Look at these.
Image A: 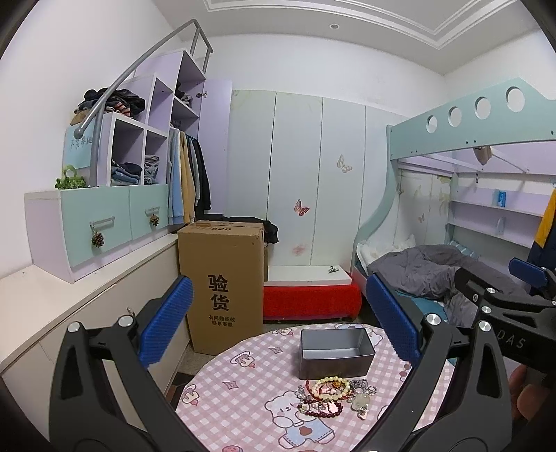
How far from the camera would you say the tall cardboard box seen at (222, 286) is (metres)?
1.05m
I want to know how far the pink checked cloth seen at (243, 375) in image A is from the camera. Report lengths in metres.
0.33m
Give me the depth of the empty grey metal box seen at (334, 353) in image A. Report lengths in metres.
0.40m
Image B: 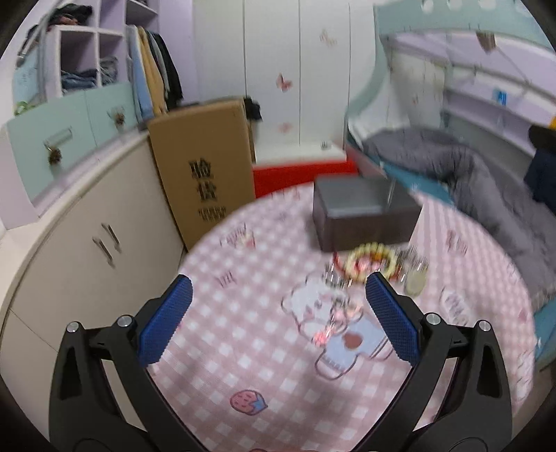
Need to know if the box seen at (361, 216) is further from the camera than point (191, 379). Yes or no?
Yes
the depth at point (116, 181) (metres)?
0.58m
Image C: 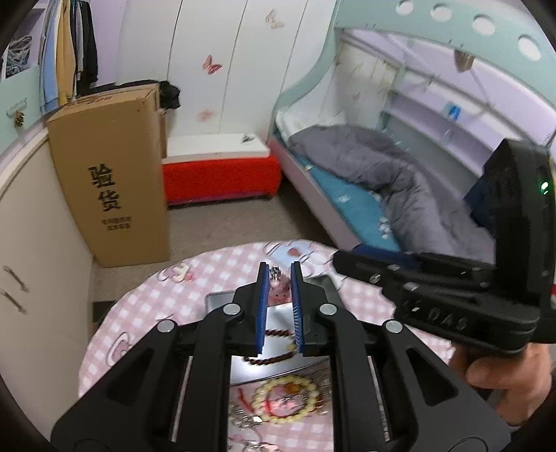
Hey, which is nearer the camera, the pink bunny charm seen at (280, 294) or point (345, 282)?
The pink bunny charm seen at (280, 294)
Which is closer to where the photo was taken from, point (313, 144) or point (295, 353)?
Point (295, 353)
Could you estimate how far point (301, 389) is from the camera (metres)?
0.18m
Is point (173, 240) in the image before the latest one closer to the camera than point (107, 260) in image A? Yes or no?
No
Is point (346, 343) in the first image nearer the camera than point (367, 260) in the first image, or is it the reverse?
Point (346, 343) in the first image
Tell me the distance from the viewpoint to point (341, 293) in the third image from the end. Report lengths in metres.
1.46m
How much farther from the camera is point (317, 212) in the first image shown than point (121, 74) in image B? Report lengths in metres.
1.09m
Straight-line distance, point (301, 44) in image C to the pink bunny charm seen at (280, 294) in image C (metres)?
1.58m
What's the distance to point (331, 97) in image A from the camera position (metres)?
1.62m
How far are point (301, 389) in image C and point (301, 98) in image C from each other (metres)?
1.64m
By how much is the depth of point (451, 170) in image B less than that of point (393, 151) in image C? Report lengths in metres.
0.44m
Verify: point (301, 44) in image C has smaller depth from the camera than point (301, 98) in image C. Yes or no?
Yes
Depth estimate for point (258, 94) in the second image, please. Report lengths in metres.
1.37m
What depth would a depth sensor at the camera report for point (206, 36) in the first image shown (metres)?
1.47m
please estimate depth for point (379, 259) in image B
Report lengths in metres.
0.26m
